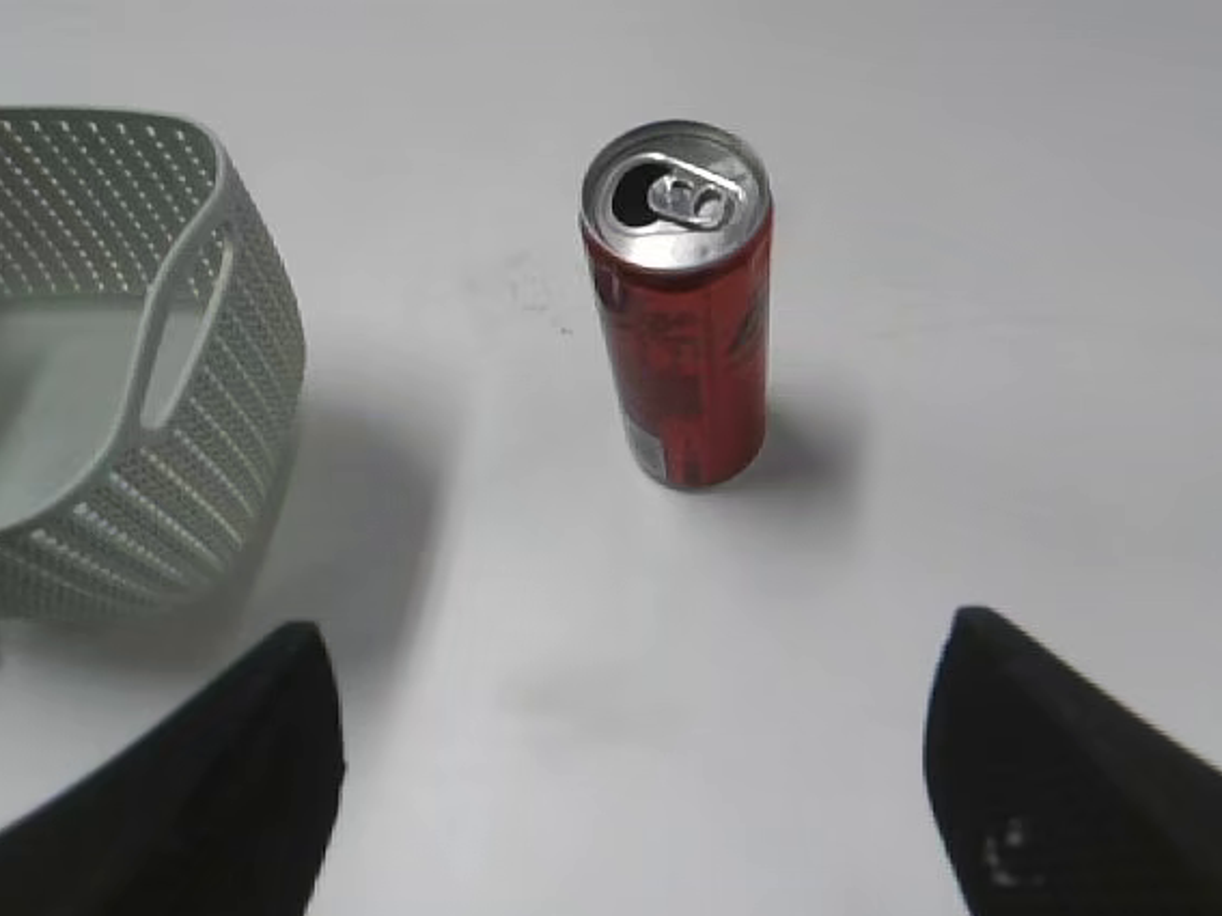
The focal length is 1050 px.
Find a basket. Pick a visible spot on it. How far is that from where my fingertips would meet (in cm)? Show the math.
Where the fingertips would meet: pixel (636, 700), depth: about 12.1 cm
Basket: pixel (89, 292), depth: about 39.8 cm
Ahead = object depth - fingertip depth = 39.8 - 12.1 = 27.7 cm
Right of the fingertips: about -20.7 cm
Down from the fingertips: about -9.5 cm
Distance = sqrt(ahead^2 + right^2 + down^2) = sqrt(27.7^2 + (-20.7)^2 + (-9.5)^2) = 35.9 cm
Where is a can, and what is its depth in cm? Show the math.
Position in the image: (677, 192)
Edge pixels: (598, 303), (768, 303)
Span in pixels = 768 - 598 = 170 px
Actual span: about 5.0 cm
Distance = focal length * actual span / span in pixels = 1050 * 5.0 / 170 = 30.9 cm
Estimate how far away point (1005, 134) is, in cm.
45.7
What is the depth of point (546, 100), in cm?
49.2
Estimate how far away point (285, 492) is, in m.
0.415
